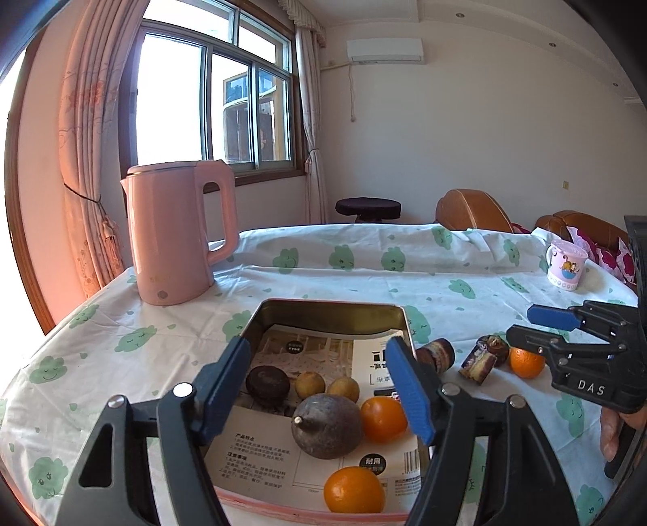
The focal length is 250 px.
which farther the pink kettle at pixel (174, 234) vs the stool at pixel (367, 208): the stool
measured distance the pink tin box at pixel (331, 313) to the spot at pixel (472, 249): 0.335 m
the large purple-brown fruit at pixel (325, 427) depth value: 0.128 m
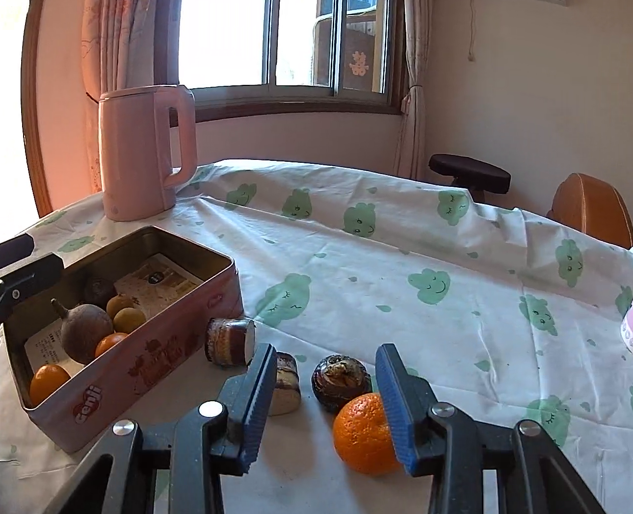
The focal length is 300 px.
which farther the pink tin box at pixel (139, 367) vs the spot at pixel (387, 141): the spot at pixel (387, 141)
measured distance the spot at pixel (422, 374) to the pink tin box at pixel (139, 367): 0.193 m
the spot at pixel (321, 483) depth value: 0.126 m
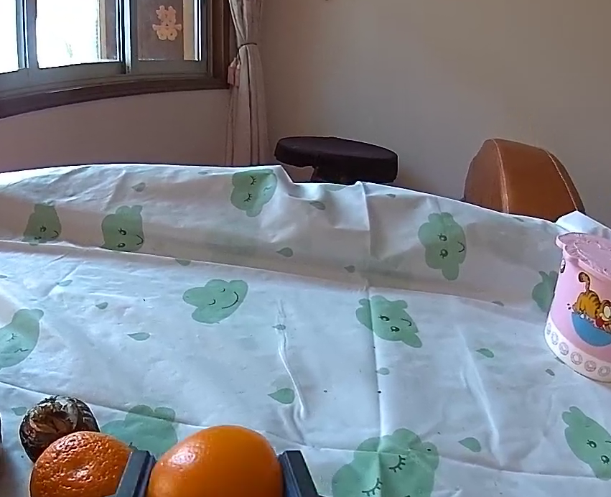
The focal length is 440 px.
which farther the cloud-print tablecloth at pixel (351, 401) vs the smooth orange at pixel (215, 492): the cloud-print tablecloth
measured distance the spot at pixel (411, 480) to the smooth orange at pixel (215, 492): 0.123 m
the spot at pixel (411, 480) depth value: 0.174 m
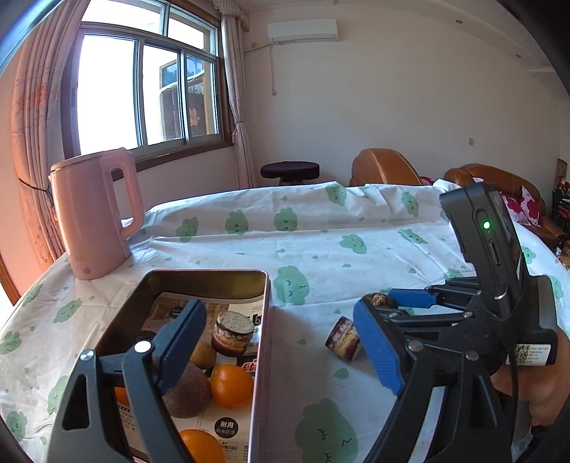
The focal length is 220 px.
which farther the pink tin box at pixel (262, 356) vs the pink kettle at pixel (94, 210): the pink kettle
measured distance the pink kettle at pixel (94, 210) to the pink tin box at pixel (262, 356): 0.348 m
the dark brown round fruit at pixel (381, 300) depth value: 0.195 m
